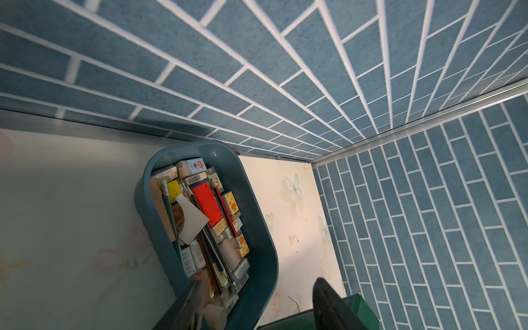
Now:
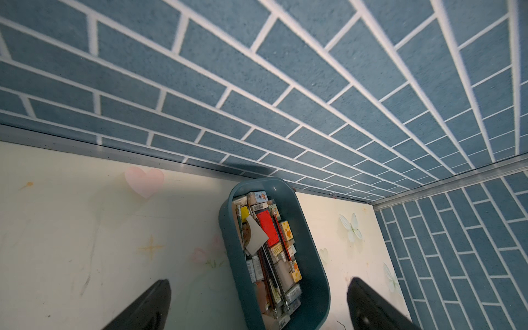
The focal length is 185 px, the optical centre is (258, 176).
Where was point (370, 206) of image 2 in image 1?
[309, 165]
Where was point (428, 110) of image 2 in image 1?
[382, 63]
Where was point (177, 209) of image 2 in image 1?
[55, 196]
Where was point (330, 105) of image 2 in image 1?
[285, 37]
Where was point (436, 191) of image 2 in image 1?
[362, 149]
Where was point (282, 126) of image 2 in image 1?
[219, 65]
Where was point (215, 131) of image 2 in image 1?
[102, 63]
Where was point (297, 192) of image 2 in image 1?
[241, 156]
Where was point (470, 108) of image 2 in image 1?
[415, 65]
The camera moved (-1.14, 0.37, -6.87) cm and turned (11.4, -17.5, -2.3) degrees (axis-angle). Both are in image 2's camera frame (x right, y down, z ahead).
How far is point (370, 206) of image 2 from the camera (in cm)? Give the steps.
In image 1: (309, 165)
Lens distortion: small
Corrected for the turn = (309, 165) rotated by (-11.4, 17.5, 2.3) degrees = (379, 207)
Disparity in x = 379 - 370 = 9 px, too small to triangulate
Depth by eye ~ 74.0 cm
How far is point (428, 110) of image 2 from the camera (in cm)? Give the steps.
In image 1: (382, 63)
Lens distortion: small, but non-square pixels can throw off triangulation
Depth by eye ~ 28.7 cm
